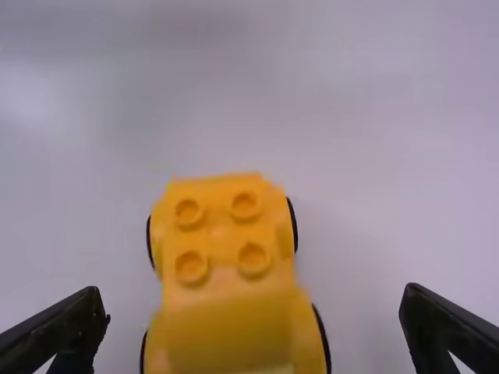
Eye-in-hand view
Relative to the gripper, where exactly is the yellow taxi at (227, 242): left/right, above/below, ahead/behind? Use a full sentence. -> In the tool frame, the yellow taxi at (227, 242) is offset from the fingertips by 0.3 in to the left, 0.9 in up and 0.0 in forward.
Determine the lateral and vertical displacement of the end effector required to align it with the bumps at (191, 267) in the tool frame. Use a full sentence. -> The in-plane displacement between the gripper axis and the bumps at (191, 267) amounts to 0.7 in to the left and 0.7 in up.
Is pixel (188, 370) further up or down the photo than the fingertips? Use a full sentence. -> Pixel (188, 370) is further down in the photo.
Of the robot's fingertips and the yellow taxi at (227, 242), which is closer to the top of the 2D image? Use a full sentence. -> The yellow taxi at (227, 242) is nearer the top of the 2D image than the robot's fingertips.
